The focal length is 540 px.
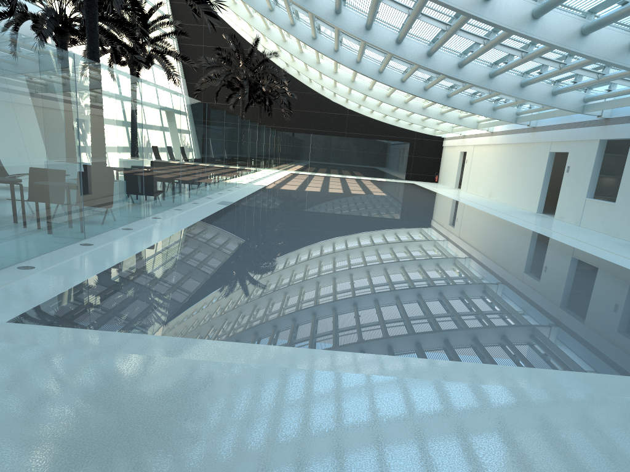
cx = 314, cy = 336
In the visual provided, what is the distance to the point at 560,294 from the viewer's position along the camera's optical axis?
771 cm

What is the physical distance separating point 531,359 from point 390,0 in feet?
36.0

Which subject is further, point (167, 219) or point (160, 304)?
point (167, 219)

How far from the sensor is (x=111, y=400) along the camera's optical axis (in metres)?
3.47

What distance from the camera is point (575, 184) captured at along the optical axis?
17683 mm

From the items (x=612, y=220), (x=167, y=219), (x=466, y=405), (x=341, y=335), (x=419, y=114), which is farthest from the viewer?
(x=419, y=114)

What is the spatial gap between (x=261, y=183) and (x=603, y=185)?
13947 mm

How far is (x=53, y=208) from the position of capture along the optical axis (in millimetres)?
7433

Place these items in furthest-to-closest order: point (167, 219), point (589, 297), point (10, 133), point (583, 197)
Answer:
point (583, 197) → point (167, 219) → point (589, 297) → point (10, 133)

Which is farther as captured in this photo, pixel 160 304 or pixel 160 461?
pixel 160 304

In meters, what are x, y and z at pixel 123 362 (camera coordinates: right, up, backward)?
(-1.45, -0.20, -4.07)

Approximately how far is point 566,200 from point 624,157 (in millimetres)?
2247

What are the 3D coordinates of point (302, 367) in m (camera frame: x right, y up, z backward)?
(-0.10, -0.25, -4.31)

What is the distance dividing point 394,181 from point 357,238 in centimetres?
2835

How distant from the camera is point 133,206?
34.4ft

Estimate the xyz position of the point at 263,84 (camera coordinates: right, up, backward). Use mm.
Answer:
(-3308, 16003, -34134)

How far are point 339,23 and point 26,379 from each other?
15.0m

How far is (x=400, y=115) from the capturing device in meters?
32.8

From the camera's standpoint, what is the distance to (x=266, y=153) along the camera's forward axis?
1209 inches

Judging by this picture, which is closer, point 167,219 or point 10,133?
point 10,133

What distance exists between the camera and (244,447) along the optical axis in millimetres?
3069

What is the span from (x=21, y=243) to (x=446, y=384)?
5559 mm

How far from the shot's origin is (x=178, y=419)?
331cm
